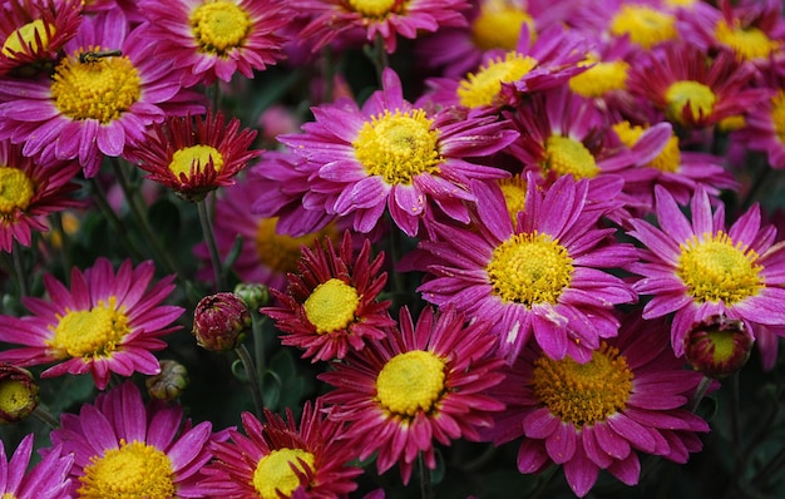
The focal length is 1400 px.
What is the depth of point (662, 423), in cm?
28.9
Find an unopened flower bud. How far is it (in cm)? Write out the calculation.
Position in the image: (717, 346)
Endpoints: (685, 354), (751, 337)
Size in the image = sqrt((751 - 685)^2 + (354 - 337)^2) = 68 px
True size: about 1.4 cm
Distance from the camera = focal length * true size / size in the image = 1400 * 1.4 / 68 = 28.8 cm
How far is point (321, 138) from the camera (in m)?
0.314
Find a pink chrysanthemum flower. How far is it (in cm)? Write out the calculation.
Position in the image: (395, 157)
Endpoints: (282, 142), (516, 137)
Size in the image = sqrt((516 - 282)^2 + (142 - 137)^2) = 234 px
True size: about 5.1 cm
Distance from the camera = focal length * true size / size in the image = 1400 * 5.1 / 234 = 30.5 cm
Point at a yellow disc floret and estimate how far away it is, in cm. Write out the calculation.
Position in the image: (583, 386)
Endpoints: (533, 390), (631, 381)
Size in the image = sqrt((631 - 533)^2 + (390 - 381)^2) = 98 px
True size: about 2.1 cm
Distance from the camera = focal length * true size / size in the image = 1400 * 2.1 / 98 = 30.0 cm
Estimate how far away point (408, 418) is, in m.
0.274
